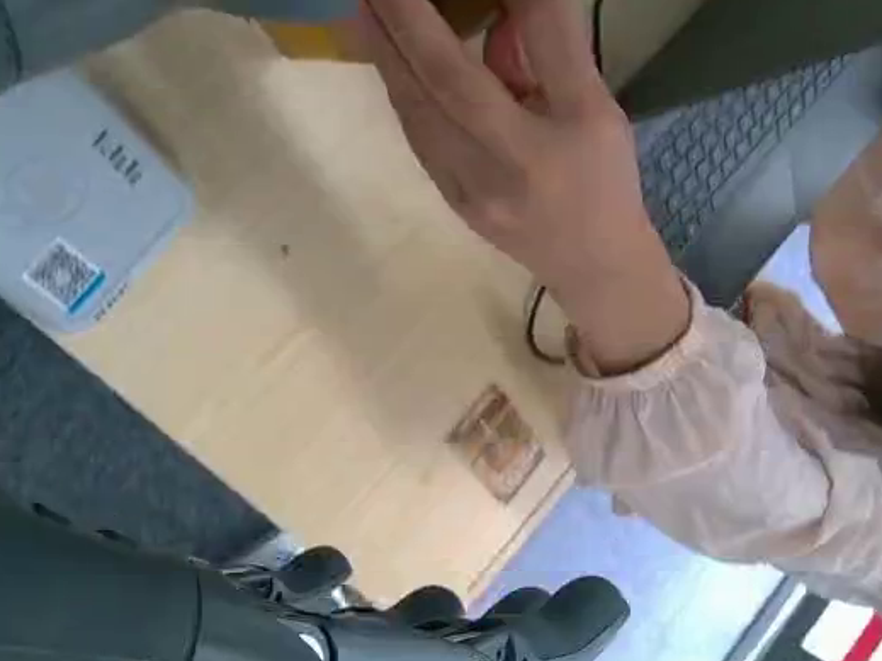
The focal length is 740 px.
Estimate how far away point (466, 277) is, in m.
0.456
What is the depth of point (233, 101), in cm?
33.0
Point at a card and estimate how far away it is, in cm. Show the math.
Pixel: (497, 442)
Edges: (470, 468), (526, 421)
Span in pixels = √((526 - 470)² + (468 - 421)²) = 73 px
Physical span ≈ 5.5 cm
Distance from the camera = focal length × physical span / span in pixels = 740 × 5.5 / 73 = 55.8 cm
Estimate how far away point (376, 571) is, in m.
0.492
